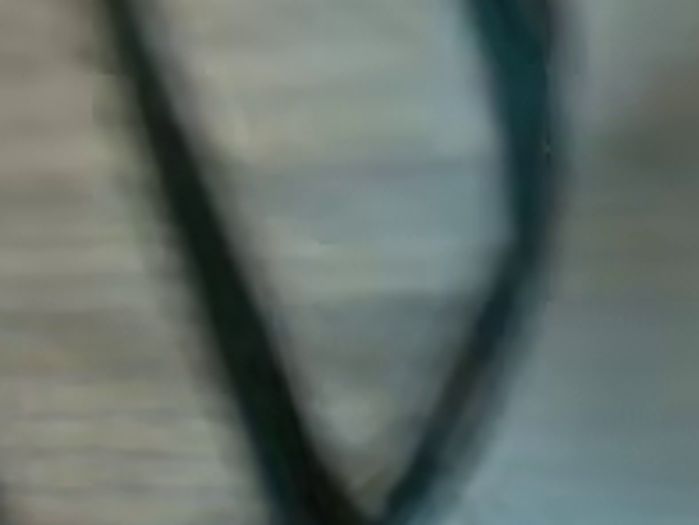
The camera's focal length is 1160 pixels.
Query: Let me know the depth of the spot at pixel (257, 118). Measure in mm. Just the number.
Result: 180
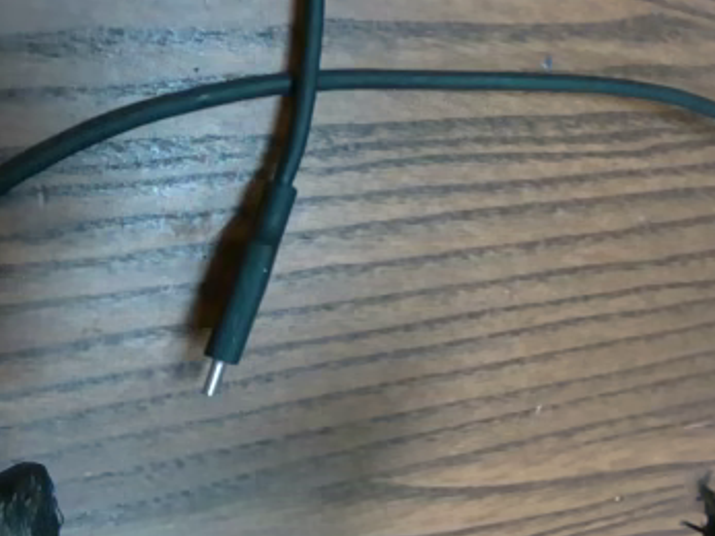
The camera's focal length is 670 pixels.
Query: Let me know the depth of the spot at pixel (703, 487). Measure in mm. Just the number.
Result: 210
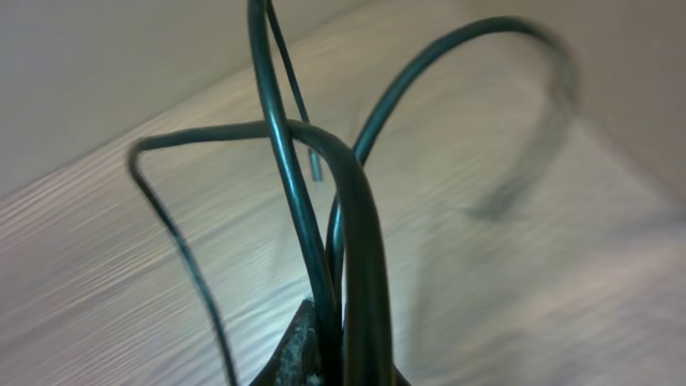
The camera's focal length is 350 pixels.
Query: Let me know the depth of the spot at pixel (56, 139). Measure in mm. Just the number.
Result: 365
